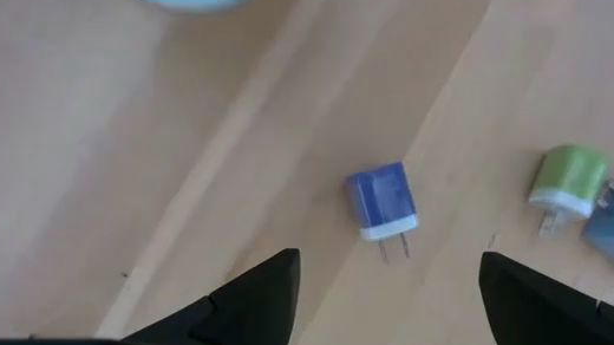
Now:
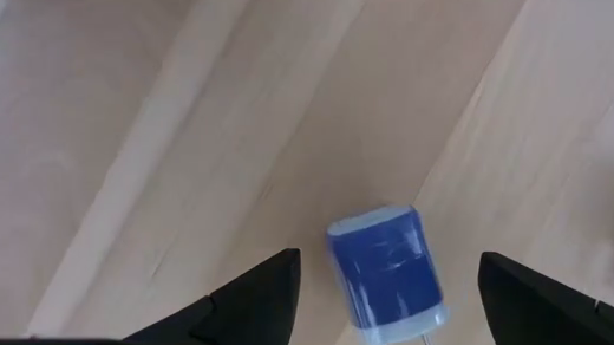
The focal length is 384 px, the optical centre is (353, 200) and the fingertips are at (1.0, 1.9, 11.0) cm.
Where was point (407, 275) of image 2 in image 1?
[394, 198]
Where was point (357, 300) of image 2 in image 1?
[363, 212]
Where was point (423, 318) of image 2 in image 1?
[403, 222]
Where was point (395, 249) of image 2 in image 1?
[387, 182]
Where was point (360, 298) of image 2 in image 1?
[365, 210]
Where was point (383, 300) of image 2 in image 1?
[378, 211]
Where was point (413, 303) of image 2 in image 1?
[397, 213]
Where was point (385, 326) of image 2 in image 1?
[379, 226]
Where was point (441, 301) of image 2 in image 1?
[415, 213]
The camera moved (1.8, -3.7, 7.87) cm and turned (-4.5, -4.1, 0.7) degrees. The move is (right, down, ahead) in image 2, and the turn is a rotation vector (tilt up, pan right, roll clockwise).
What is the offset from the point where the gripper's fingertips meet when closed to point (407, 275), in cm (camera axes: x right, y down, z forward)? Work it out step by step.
Match in image 1: (394, 198)
Lens distortion: small
With the camera's turn undone = (394, 198) rotated by (4.5, 4.1, -0.7) degrees = (422, 167)
Shift in y = 167 - 275 = -108 px
Pixels from centre = 167 - 200 = -33 px
Depth = (focal length · move down - pixels from centre · move ahead) / shift = (384 · (-3.7) - (-33) · 7.87) / (-108) = (-1420.8 - (-259.71)) / (-108) = -1161.09 / (-108) = 10.8 cm
Right of the camera = (x - centre x) · depth / focal length = (407 - 353) · 10.8 / 384 = 1.5 cm
Down from the camera = (y - centre y) · depth / focal length = (275 - 200) · 10.8 / 384 = 2.1 cm
Offset = (right, down, depth) - fingertips = (1.5, 2.1, 10.8) - (1.0, 1.9, 11.0) = (0.5, 0.2, -0.2) cm
Would closing now pinch that exact spot? yes
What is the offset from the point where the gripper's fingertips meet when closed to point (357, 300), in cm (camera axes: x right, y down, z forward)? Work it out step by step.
Match in image 1: (363, 212)
Lens distortion: small
With the camera's turn undone = (363, 212) rotated by (4.5, 4.1, -0.7) degrees = (391, 182)
Shift in y = 182 - 300 = -118 px
Pixels from centre = 182 - 200 = -18 px
Depth = (focal length · move down - pixels from centre · move ahead) / shift = (384 · (-3.7) - (-18) · 7.87) / (-118) = (-1420.8 - (-141.66)) / (-118) = -1279.14 / (-118) = 10.8 cm
Right of the camera = (x - centre x) · depth / focal length = (357 - 353) · 10.8 / 384 = 0.1 cm
Down from the camera = (y - centre y) · depth / focal length = (300 - 200) · 10.8 / 384 = 2.8 cm
Offset = (right, down, depth) - fingertips = (0.1, 2.8, 10.8) - (1.0, 1.9, 11.0) = (-0.9, 0.9, -0.2) cm
Would closing now pinch that exact spot? yes
